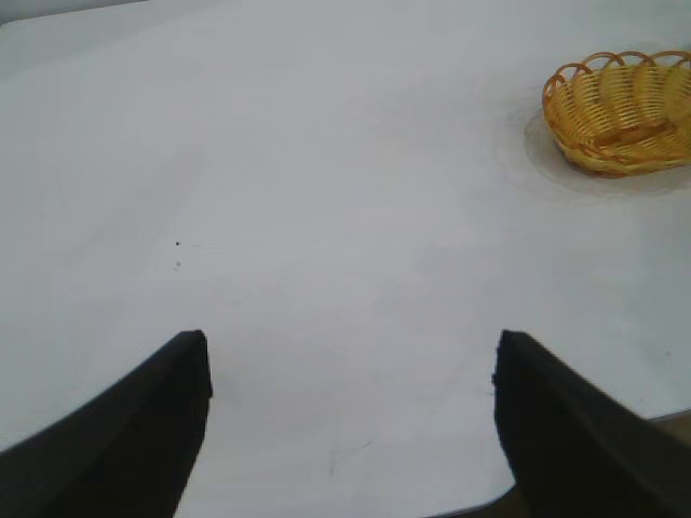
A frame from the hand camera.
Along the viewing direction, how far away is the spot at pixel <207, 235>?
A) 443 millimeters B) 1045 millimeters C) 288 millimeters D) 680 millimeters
A)
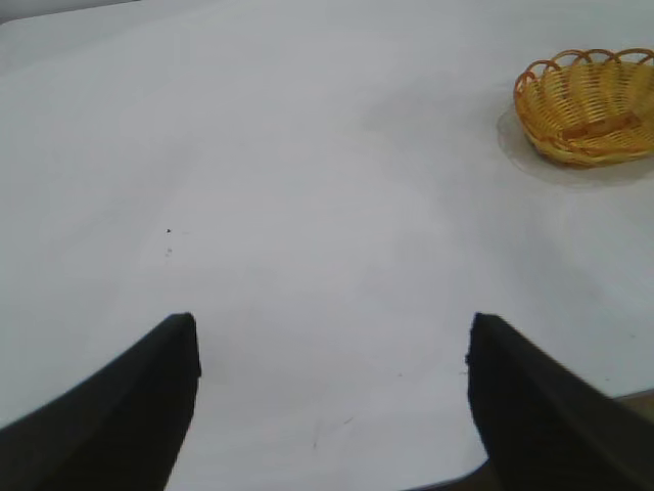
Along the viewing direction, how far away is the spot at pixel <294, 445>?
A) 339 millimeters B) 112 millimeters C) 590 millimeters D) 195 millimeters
A)
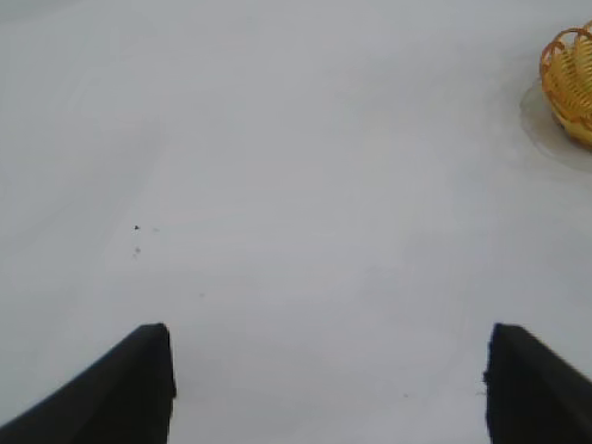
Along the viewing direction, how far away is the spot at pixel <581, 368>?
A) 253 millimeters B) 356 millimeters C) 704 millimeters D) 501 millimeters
B)
